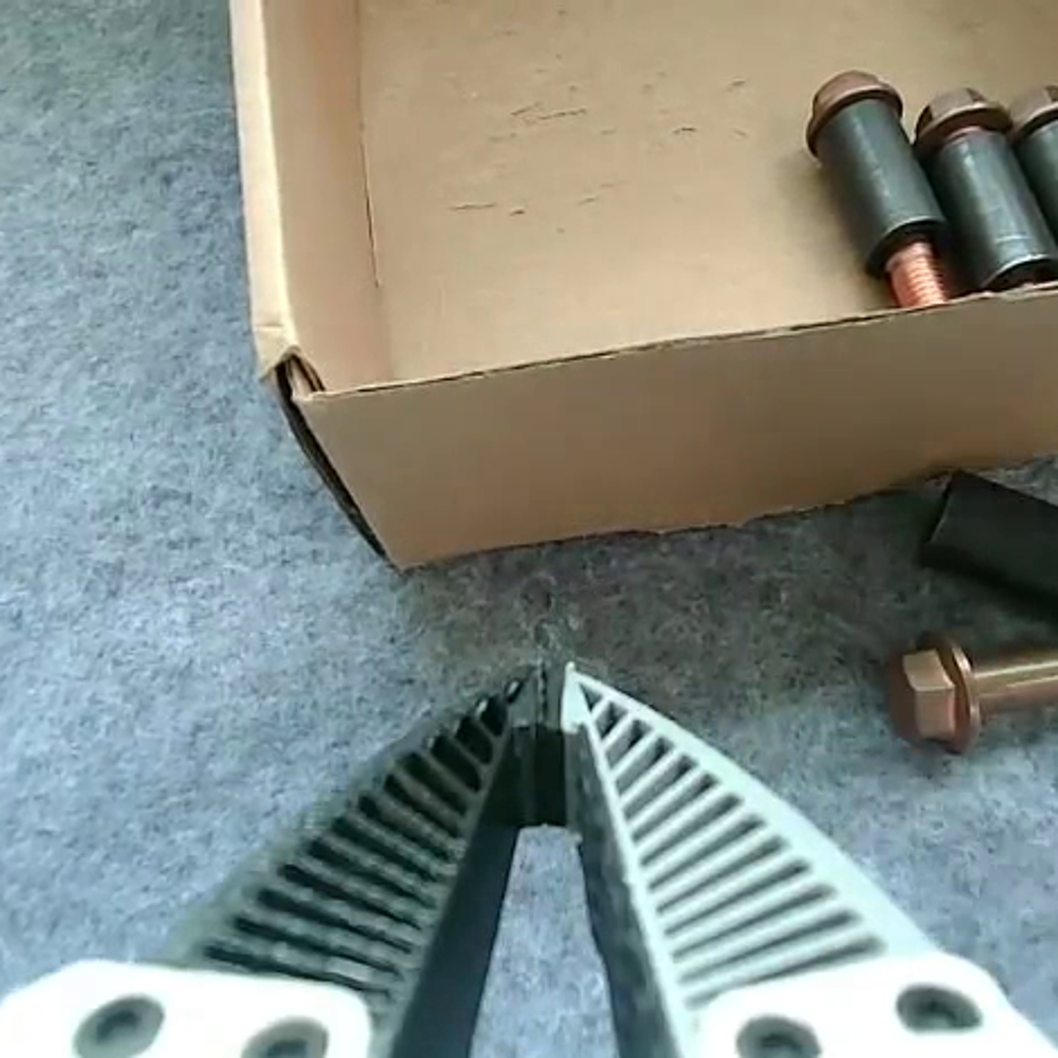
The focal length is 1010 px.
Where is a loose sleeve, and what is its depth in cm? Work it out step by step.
Position in the image: (1036, 545)
Edge pixels: (1020, 600), (1055, 505)
Span in pixels = √((1055 - 1020)² + (600 - 505)²) = 101 px
True span ≈ 1.7 cm
Distance = focal length × true span / span in pixels = 1010 × 1.7 / 101 = 17.0 cm
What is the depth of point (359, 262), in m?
0.19
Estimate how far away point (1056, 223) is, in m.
0.20
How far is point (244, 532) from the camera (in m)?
0.19
